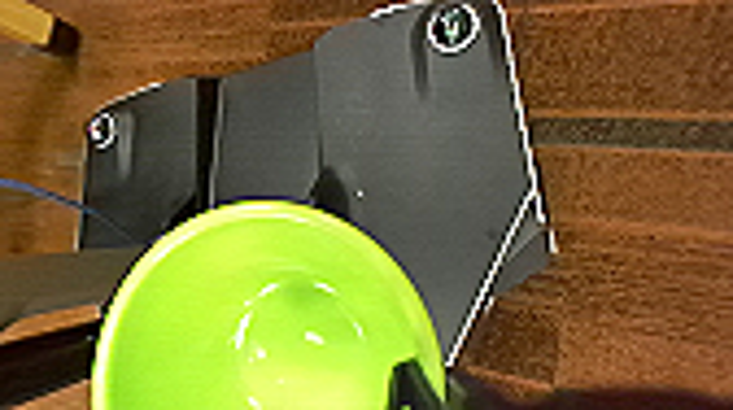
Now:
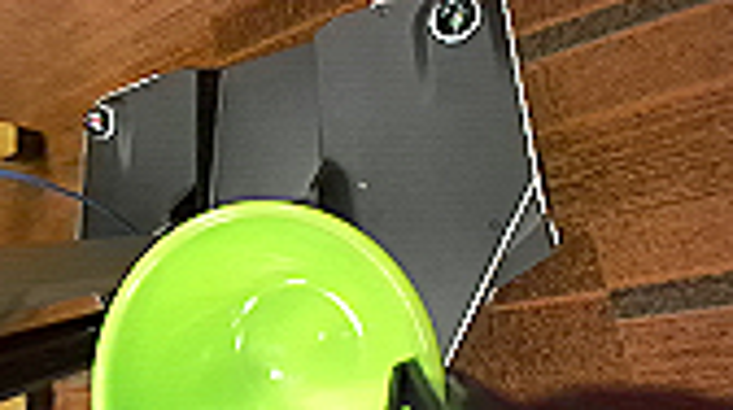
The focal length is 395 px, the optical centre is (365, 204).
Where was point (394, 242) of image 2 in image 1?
hidden
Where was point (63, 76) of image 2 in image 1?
out of view
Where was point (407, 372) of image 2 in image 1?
on the gripper
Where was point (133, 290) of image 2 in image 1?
on the gripper
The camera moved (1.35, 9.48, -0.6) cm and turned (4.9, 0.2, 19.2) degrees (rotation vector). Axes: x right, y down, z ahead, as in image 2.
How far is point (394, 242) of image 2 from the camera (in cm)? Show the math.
Same point in image 1: hidden, so can't triangulate
Depth by eye ≈ 42.6 cm
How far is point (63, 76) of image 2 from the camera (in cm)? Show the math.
Same point in image 1: out of view, so can't triangulate
Depth by eye ≈ 107.7 cm
